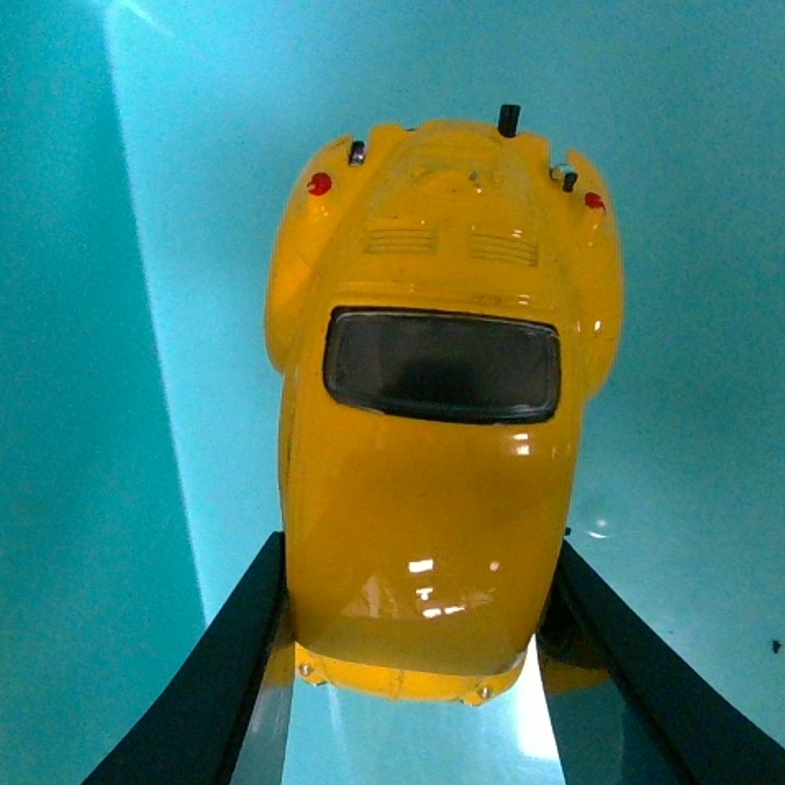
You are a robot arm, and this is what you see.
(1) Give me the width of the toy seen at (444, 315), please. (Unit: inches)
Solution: About 1.4 inches
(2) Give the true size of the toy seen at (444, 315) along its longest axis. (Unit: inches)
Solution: About 3.0 inches
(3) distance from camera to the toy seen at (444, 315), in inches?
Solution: About 2.9 inches
